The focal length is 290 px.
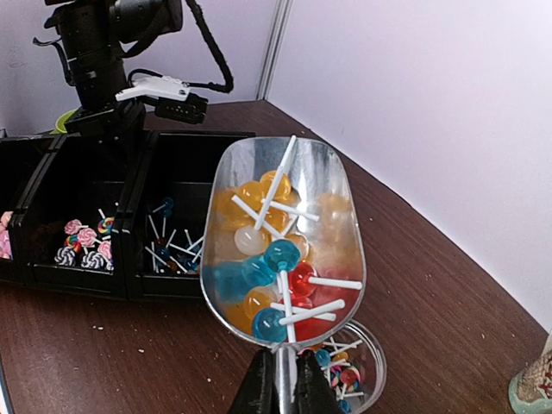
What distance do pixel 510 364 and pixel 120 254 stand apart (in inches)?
21.22

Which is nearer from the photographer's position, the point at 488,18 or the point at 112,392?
the point at 112,392

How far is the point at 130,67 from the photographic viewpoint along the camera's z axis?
21.76 inches

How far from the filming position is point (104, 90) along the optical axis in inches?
9.36

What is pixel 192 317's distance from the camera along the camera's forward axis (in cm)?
28.6

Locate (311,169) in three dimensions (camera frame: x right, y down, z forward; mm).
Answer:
(15, -17, 141)

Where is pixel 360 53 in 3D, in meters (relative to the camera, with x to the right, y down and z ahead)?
(0.182, -0.342, 0.586)

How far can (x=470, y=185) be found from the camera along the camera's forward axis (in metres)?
0.480

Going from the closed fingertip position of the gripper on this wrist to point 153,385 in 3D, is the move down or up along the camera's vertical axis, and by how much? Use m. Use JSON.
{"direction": "down", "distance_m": 0.114}

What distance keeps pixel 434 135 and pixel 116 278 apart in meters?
0.572

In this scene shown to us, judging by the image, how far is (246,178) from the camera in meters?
0.138

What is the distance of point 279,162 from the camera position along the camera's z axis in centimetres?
14.5

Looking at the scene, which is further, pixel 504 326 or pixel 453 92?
pixel 453 92

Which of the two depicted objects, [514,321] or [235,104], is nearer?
[514,321]

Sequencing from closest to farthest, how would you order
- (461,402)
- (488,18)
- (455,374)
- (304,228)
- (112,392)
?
(304,228) < (112,392) < (461,402) < (455,374) < (488,18)

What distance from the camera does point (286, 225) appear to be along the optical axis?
0.129 metres

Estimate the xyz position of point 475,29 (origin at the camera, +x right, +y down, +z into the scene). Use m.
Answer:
(0.354, -0.318, 0.382)

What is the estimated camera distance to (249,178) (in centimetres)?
13.9

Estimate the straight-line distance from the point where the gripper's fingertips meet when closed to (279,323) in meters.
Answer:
0.014

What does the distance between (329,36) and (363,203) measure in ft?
1.397

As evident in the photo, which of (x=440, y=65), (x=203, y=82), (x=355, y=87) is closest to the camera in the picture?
(x=440, y=65)

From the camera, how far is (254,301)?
0.340ft

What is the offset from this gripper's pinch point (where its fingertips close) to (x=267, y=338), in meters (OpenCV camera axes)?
(-0.006, -0.009, 0.002)

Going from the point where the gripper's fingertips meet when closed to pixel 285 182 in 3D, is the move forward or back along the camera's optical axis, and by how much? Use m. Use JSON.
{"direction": "forward", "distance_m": 0.045}

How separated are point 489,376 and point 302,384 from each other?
41.3 centimetres

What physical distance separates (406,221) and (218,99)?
56.5cm
